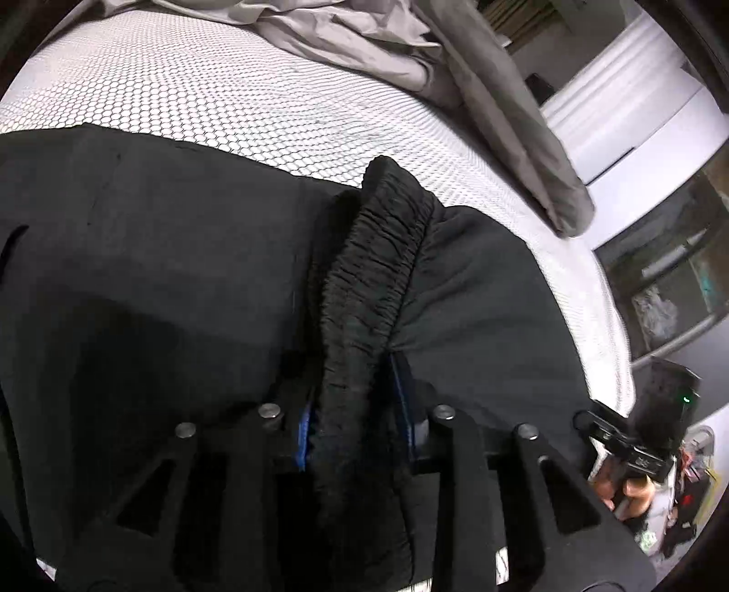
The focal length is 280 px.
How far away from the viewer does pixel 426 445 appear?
0.239 feet

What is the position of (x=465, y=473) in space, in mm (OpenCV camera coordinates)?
(26, 44, 55)

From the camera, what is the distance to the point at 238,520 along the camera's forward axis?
1.59 inches

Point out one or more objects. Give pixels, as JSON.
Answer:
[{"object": "elastic waistband", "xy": [369, 291]}]

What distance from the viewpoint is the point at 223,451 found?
0.06 m

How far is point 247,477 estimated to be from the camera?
0.176ft

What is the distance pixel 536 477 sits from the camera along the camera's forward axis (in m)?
0.05

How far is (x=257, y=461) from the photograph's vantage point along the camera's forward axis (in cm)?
6.1

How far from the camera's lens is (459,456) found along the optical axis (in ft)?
0.21

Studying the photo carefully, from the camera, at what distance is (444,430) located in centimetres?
7.7
